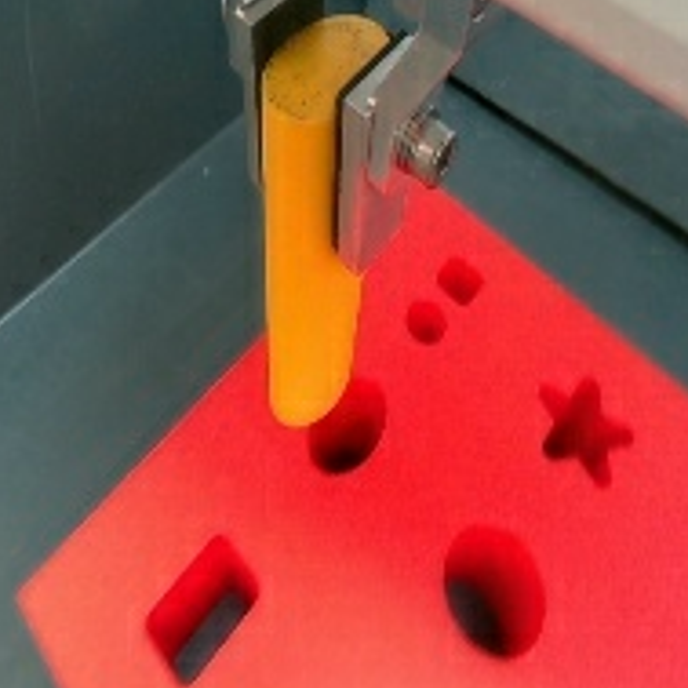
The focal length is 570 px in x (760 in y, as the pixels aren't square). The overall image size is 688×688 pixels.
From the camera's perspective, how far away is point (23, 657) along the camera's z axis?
0.225m

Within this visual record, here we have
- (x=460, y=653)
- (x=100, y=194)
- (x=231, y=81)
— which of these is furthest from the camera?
(x=231, y=81)

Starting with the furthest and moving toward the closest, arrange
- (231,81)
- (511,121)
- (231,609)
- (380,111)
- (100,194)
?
(511,121)
(231,81)
(100,194)
(231,609)
(380,111)

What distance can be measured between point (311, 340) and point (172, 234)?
192mm

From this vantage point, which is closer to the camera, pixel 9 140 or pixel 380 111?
pixel 380 111

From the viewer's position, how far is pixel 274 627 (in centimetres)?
19.2

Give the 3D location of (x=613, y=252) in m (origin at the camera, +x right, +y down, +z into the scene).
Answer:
(0.156, -0.040, 0.343)

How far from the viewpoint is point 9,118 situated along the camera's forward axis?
0.874ft

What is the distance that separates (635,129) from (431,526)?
246mm

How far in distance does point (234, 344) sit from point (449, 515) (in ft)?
0.448

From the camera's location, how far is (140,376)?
285 millimetres

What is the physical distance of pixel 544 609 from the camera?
0.203 meters

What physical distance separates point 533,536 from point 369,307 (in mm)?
95

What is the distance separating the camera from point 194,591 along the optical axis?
21.2 cm

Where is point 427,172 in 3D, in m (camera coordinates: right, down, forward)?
(0.016, -0.026, 0.114)

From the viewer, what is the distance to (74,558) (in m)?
0.196

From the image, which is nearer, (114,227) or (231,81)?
(114,227)

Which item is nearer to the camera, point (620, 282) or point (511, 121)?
point (620, 282)

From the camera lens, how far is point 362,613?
0.644 feet

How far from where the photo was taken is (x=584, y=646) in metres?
0.198

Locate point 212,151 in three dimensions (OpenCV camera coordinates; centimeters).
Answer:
(-8.6, -9.5, 36.2)

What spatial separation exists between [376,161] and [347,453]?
0.503ft

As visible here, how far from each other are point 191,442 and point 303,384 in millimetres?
63
